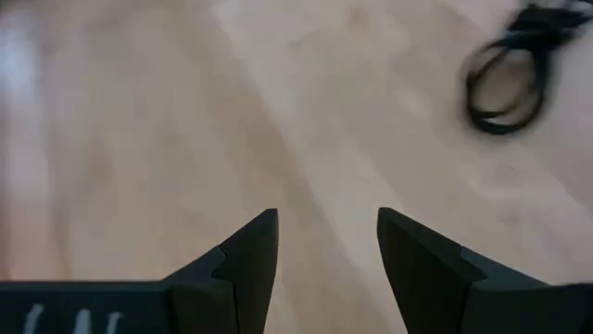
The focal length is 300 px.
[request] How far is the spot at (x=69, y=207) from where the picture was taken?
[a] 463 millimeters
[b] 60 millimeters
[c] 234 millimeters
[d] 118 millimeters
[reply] [c]
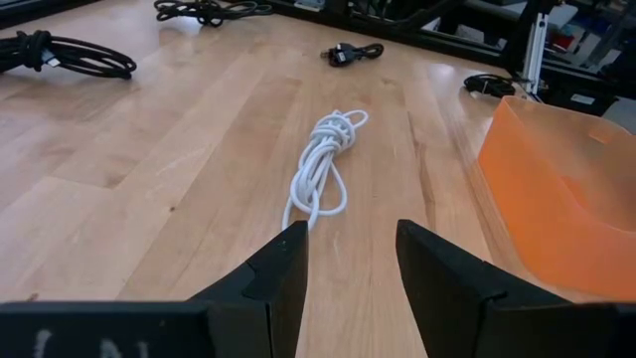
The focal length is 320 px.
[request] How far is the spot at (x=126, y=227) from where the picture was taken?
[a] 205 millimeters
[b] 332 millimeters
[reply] [a]
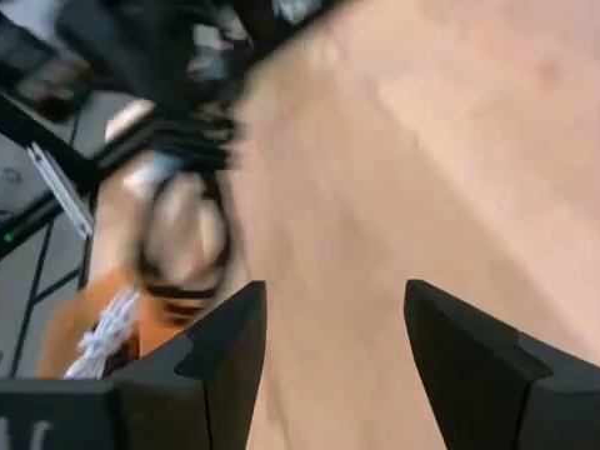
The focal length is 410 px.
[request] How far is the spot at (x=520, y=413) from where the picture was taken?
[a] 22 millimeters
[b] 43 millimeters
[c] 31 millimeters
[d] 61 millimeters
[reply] [d]
